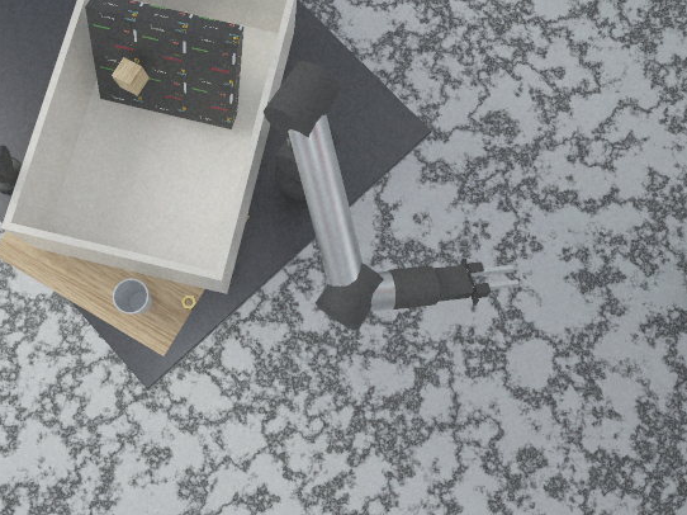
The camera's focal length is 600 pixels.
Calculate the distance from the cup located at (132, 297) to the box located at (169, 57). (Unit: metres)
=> 0.47 m.
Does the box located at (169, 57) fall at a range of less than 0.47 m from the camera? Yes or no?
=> No.
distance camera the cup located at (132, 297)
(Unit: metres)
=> 1.17 m.
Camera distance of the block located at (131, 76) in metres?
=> 1.10 m.
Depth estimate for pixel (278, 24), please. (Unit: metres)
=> 1.30 m.
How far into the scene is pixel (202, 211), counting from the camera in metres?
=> 1.23 m.
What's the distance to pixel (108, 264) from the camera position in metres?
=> 1.16 m.
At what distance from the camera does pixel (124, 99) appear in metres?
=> 1.22 m.
